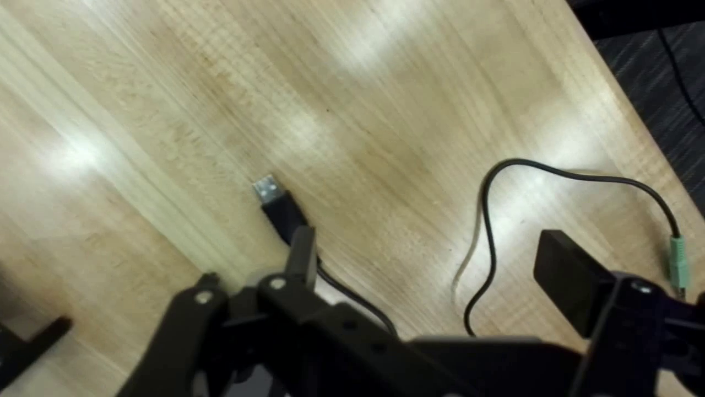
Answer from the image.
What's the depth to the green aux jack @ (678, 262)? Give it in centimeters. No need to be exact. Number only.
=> 23
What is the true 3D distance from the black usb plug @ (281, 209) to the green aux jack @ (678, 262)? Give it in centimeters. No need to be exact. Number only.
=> 22
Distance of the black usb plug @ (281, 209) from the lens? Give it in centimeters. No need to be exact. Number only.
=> 21
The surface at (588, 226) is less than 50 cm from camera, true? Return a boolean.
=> true
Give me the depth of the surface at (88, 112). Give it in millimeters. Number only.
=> 204
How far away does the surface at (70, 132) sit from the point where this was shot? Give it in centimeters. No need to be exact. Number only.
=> 21
